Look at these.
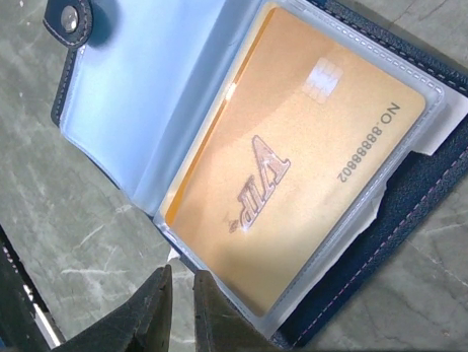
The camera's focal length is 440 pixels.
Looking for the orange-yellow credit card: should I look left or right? right
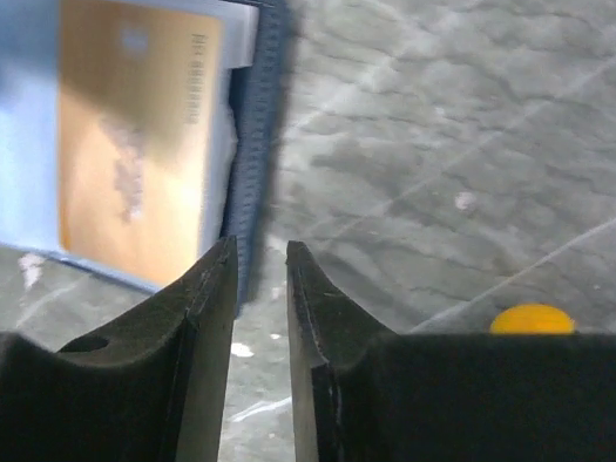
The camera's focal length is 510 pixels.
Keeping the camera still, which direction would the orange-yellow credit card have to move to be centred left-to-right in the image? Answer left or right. right
